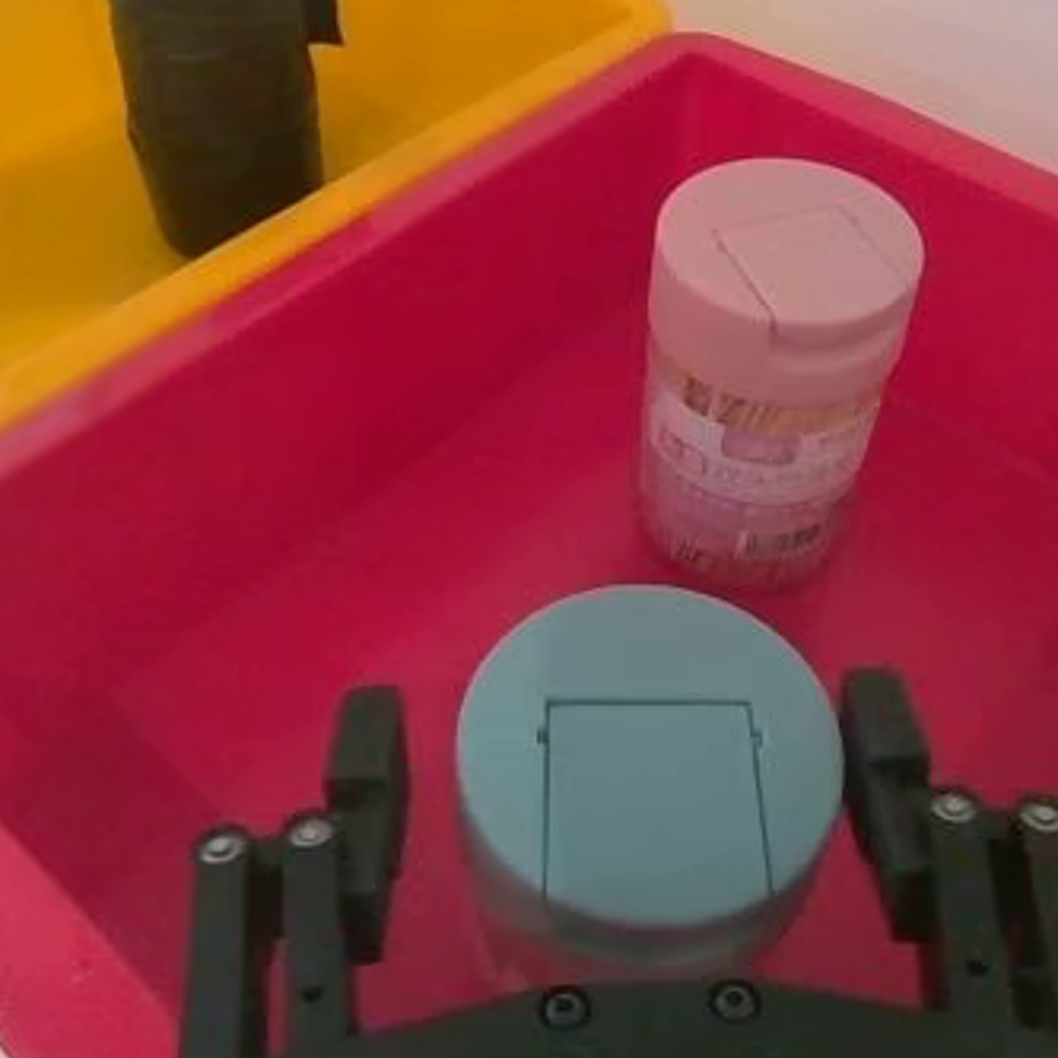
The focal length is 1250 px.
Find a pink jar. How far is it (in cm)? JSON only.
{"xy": [783, 258], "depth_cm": 22.1}
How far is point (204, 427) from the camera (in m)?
0.231
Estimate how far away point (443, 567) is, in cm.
27.1
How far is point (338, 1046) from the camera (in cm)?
11.4
